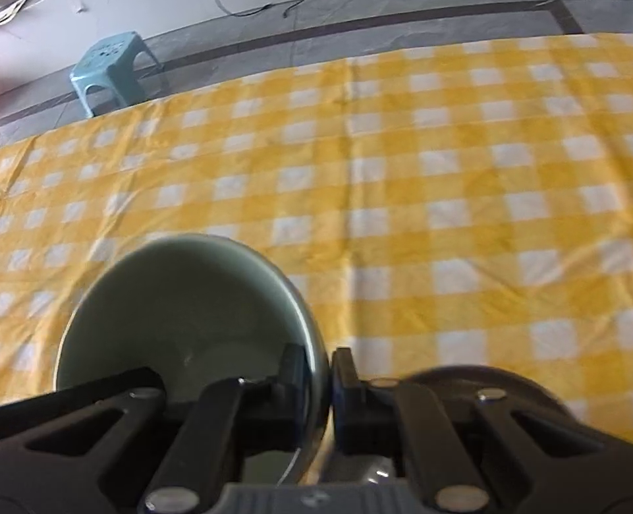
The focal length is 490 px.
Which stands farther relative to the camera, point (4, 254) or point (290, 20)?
point (290, 20)

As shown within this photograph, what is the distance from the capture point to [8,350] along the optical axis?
417 millimetres

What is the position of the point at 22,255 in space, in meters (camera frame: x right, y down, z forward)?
(-0.332, 0.000, 0.486)

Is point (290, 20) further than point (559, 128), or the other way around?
point (290, 20)

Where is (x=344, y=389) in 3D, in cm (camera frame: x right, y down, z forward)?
(0.6, 2.8, 10.3)

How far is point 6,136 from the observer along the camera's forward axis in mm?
1517

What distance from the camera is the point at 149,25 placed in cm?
150.4

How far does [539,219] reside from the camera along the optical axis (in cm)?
36.0

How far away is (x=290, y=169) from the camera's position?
17.73 inches

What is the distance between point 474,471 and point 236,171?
0.43 metres

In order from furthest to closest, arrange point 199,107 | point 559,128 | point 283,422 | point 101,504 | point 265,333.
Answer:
1. point 199,107
2. point 559,128
3. point 265,333
4. point 283,422
5. point 101,504

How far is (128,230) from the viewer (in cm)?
46.0

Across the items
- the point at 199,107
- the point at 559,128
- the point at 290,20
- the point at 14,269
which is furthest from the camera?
the point at 290,20

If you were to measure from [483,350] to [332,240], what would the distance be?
14.9 cm

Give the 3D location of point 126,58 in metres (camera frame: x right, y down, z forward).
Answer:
(-0.545, -0.563, 1.255)

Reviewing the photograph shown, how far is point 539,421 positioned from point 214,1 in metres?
1.66

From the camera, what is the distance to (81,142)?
57.3cm

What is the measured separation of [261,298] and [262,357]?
0.080 ft

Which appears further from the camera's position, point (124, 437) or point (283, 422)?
point (283, 422)

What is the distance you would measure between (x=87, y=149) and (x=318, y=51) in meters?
0.87

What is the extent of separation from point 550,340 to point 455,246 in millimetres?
103

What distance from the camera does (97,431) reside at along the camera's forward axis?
0.08 metres

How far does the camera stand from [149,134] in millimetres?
539
